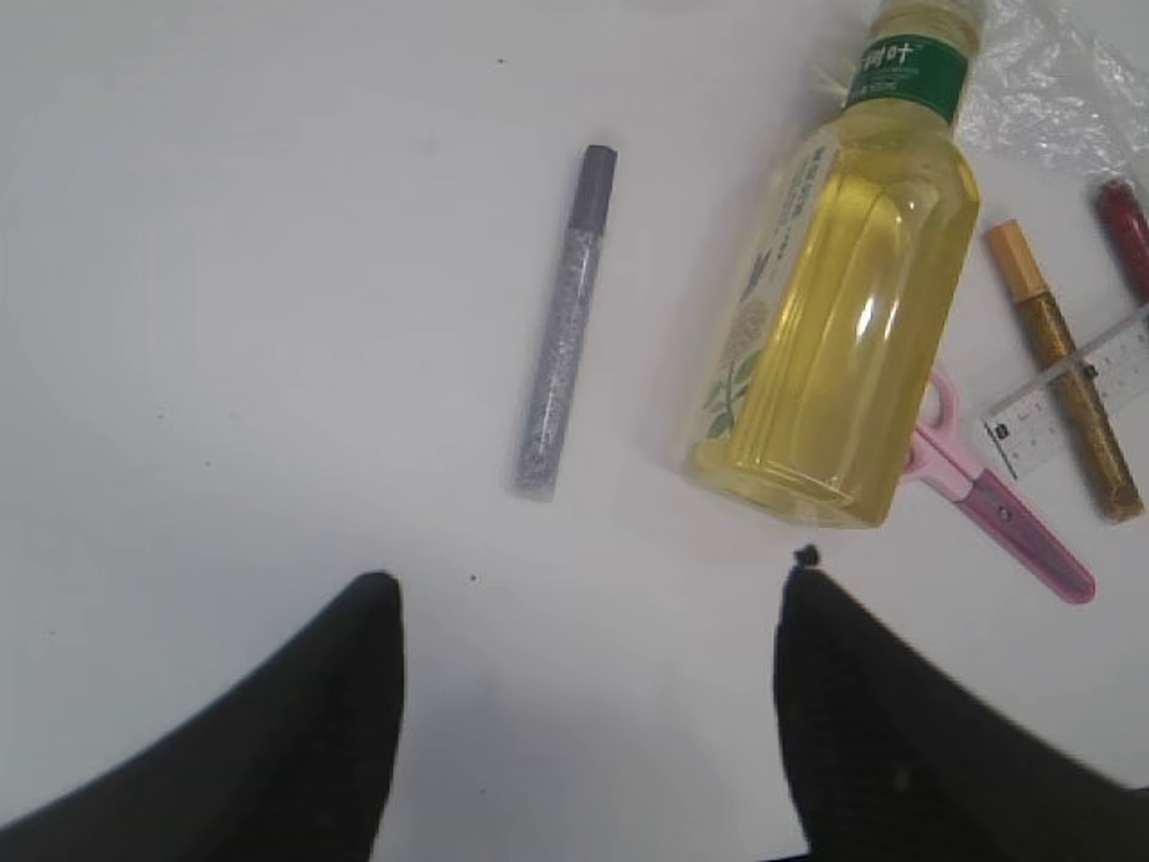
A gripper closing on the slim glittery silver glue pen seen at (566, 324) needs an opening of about 15 millimeters.
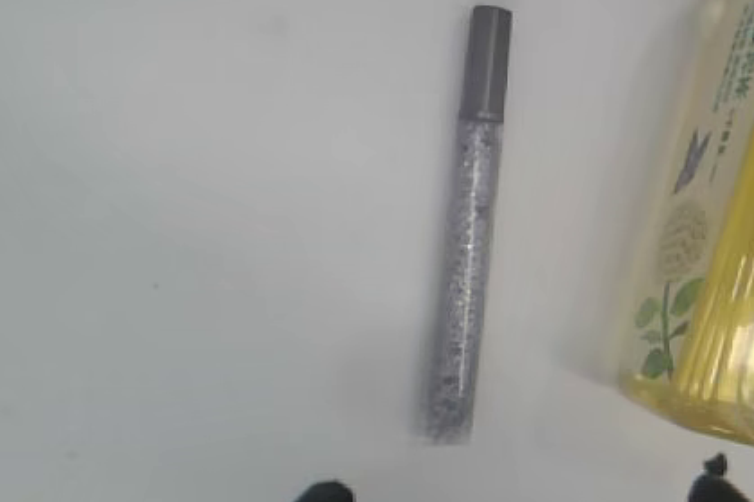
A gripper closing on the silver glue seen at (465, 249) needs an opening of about 14 millimeters.
